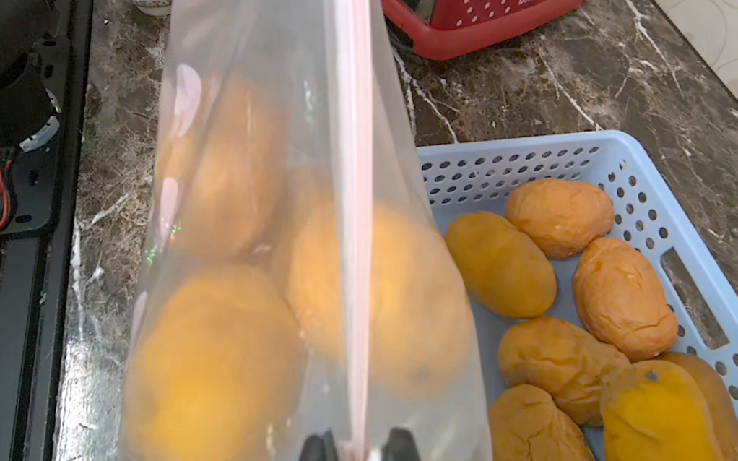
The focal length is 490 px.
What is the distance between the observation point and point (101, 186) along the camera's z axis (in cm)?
38.7

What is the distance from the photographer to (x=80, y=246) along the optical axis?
36.1 cm

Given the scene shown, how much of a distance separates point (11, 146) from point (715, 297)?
0.525m

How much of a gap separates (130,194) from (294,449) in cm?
31.6

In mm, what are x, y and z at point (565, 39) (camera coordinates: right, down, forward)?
(239, -219, 579)

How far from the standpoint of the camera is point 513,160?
38.0 cm

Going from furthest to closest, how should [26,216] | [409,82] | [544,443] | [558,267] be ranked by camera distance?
[409,82], [558,267], [26,216], [544,443]

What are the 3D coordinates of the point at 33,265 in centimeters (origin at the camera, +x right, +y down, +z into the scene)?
(-24.3, 2.2, 34.7)

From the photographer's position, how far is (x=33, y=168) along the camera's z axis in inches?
14.63

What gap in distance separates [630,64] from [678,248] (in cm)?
30.5

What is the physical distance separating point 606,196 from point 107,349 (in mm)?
388

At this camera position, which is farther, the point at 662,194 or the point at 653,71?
the point at 653,71

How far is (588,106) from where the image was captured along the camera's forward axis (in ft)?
1.723

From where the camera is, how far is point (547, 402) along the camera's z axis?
0.310 metres

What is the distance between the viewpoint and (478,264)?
0.350m

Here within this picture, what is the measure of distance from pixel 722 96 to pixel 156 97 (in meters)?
0.631

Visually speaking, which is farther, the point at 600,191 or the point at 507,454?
the point at 600,191

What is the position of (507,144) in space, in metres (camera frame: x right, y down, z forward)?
(0.104, -0.062, 0.365)

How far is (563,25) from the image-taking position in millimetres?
592

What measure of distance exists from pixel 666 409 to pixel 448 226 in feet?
0.565

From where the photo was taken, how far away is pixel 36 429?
0.303 metres

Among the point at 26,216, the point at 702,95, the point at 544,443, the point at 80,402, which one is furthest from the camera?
the point at 702,95

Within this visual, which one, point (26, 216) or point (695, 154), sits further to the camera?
point (695, 154)
